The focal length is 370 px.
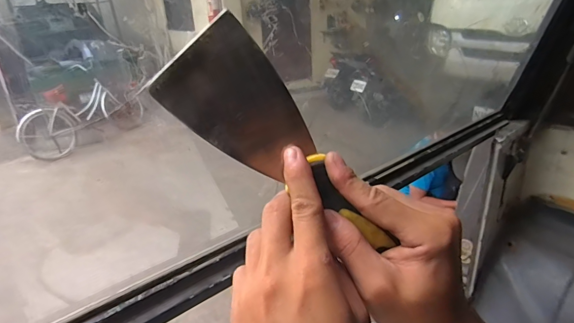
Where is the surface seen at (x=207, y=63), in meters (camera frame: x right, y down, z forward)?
(-0.045, -0.055, 0.210)

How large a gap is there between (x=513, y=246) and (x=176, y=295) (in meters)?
0.777

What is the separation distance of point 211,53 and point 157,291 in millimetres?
221

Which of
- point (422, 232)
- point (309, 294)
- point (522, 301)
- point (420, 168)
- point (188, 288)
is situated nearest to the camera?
point (309, 294)

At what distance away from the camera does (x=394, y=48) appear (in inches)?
37.86

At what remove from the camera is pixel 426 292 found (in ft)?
0.665

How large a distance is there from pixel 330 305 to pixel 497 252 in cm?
80.2

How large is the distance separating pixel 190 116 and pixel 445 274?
0.170m

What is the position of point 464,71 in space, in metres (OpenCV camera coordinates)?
(0.388, -0.196, 0.805)

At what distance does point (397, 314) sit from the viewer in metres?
0.209

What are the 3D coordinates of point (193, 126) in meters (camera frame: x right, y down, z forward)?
(-0.055, -0.020, 0.217)

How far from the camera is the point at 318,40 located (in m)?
1.134

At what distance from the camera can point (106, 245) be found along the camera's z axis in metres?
0.806

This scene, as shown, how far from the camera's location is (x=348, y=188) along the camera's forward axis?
0.215 m

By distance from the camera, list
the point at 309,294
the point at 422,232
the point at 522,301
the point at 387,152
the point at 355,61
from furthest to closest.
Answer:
the point at 387,152 > the point at 355,61 > the point at 522,301 > the point at 422,232 > the point at 309,294

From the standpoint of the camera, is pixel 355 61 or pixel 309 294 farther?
pixel 355 61

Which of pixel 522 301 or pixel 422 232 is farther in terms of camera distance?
pixel 522 301

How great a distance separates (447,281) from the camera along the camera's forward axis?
0.207 metres

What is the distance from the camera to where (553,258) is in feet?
2.501

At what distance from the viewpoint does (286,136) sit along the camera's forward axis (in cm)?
22.9

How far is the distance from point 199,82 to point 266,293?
122 mm

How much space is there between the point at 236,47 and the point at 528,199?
882 mm

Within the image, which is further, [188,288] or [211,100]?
[188,288]
